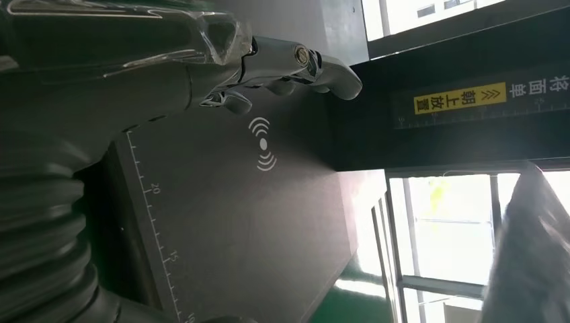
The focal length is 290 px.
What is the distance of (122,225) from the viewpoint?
0.589 ft

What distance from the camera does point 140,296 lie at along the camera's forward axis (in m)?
0.19

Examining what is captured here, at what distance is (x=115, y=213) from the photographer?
17.8cm

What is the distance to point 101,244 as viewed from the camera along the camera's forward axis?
18.0 centimetres

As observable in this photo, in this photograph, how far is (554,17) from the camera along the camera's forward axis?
266 mm

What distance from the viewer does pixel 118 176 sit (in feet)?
0.58

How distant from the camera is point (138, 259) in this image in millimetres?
186
